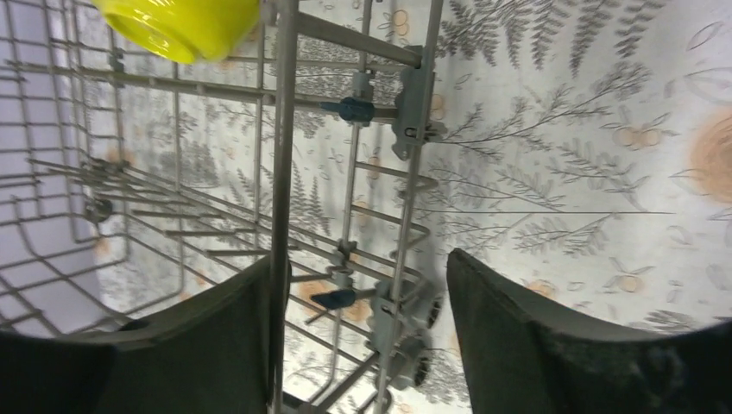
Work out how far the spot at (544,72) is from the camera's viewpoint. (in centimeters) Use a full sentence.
Relative to the camera, the spot at (544,72) sits at a depth of 20 centimeters.
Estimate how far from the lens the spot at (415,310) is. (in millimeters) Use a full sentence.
The estimated depth of the spot at (415,310) from the camera is 267 millimeters.
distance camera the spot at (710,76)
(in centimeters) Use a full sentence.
From where the picture was taken, the spot at (710,76) is about 16 centimeters away.
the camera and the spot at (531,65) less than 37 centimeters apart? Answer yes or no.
Yes.
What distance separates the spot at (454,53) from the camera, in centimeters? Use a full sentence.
Measured from the camera, the spot at (454,53) is 22 centimeters away.
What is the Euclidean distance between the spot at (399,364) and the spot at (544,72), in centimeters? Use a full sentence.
The straight-line distance between the spot at (399,364) and the spot at (544,72) is 20 centimeters.
